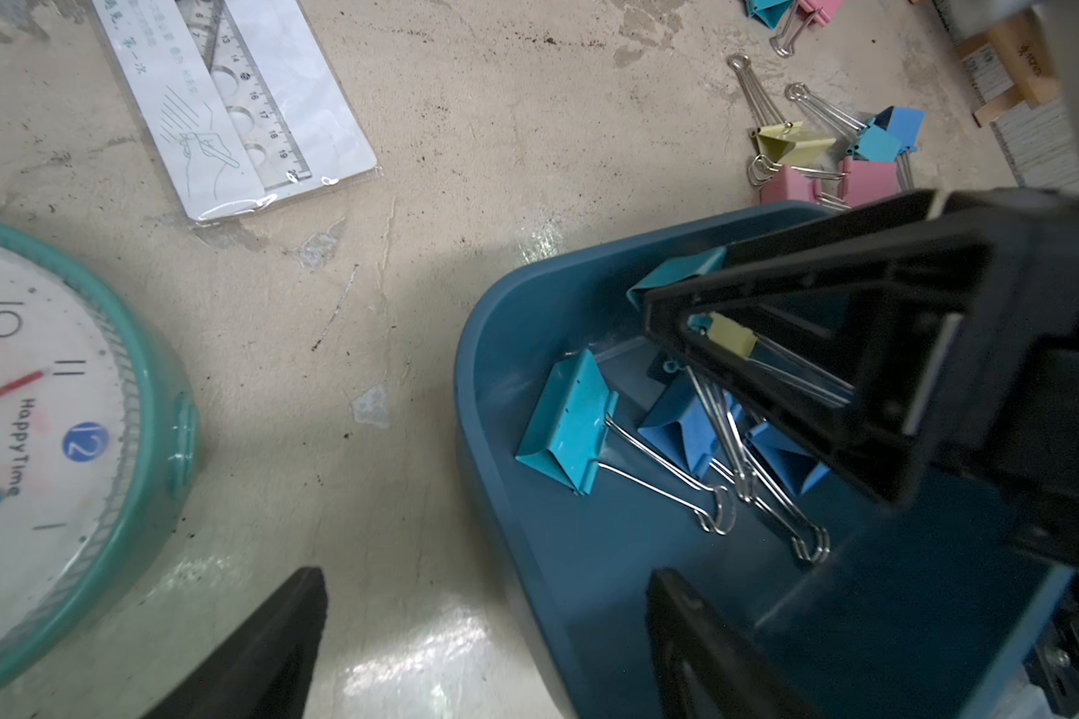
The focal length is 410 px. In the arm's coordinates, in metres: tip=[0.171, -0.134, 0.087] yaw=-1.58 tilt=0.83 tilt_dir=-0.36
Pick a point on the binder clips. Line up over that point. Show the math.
Binder clips: at (563, 422)
Where the gripper would land: (435, 551)
Gap right in the picture ≈ 0.047 m
Gap up in the picture ≈ 0.045 m
Picture right, in the arm's axes = (cos(yaw), sin(yaw)) = (cos(-1.58), sin(-1.58)) = (-0.009, -1.000)
Picture up, in the arm's axes = (-sin(yaw), cos(yaw)) = (1.000, -0.009)
Move = gap right × picture right + gap up × picture up = 0.047 × (-0.009, -1.000) + 0.045 × (1.000, -0.009) = (0.045, -0.047) m
Goal = tip + move = (0.171, -0.134) + (0.045, -0.047) = (0.216, -0.181) m
Length of the move = √(0.045² + (-0.047)²) = 0.065 m
Already lined up (within 0.02 m)? 0.065 ≥ 0.02, so no
